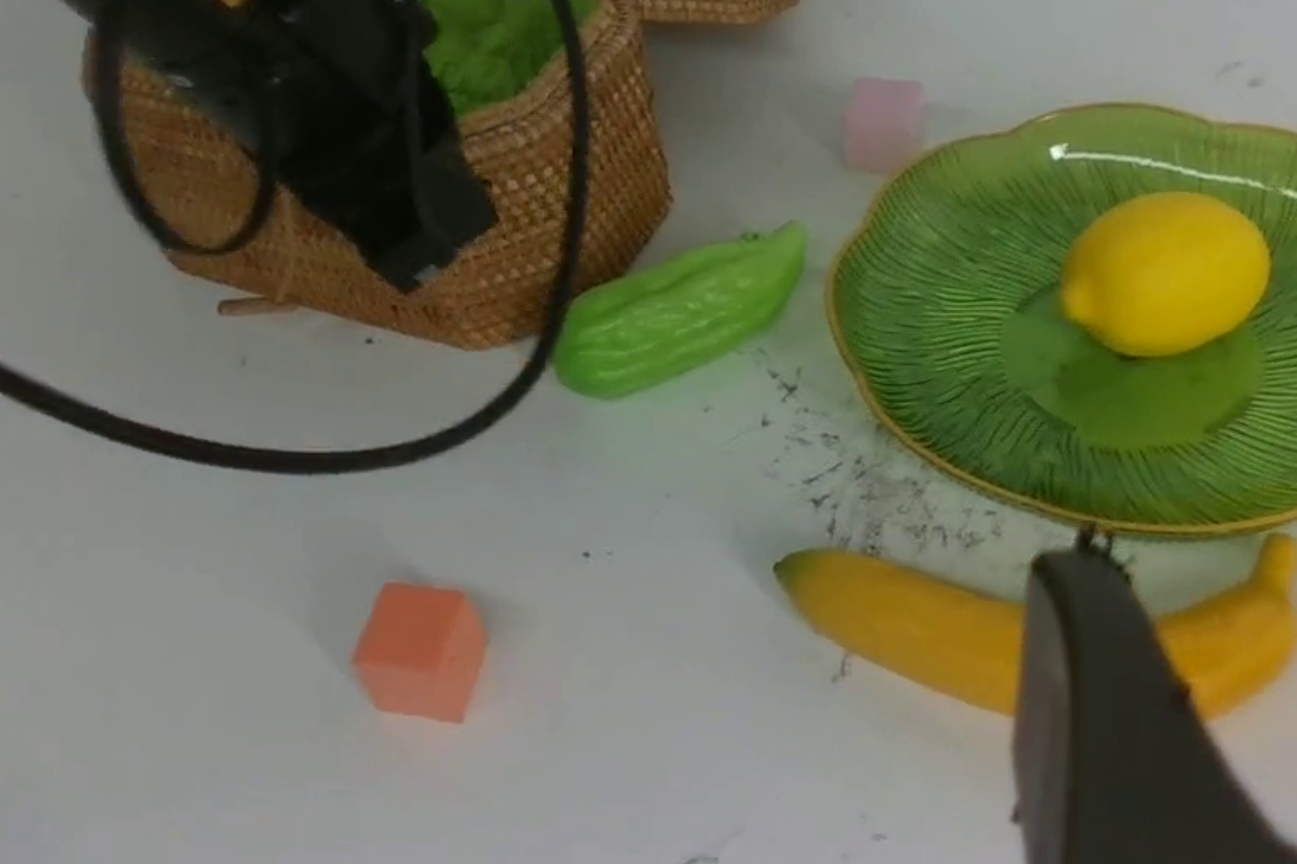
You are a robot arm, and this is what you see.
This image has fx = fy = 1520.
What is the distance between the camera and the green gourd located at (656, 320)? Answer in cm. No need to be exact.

Maybe 67 cm.

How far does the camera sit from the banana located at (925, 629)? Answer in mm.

I'd estimate 542 mm.

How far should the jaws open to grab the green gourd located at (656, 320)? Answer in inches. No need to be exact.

My estimate is 2 in.

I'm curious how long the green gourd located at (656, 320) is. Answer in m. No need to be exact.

Probably 0.12 m.

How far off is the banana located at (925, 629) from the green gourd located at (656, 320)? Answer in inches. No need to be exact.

Roughly 7 in.

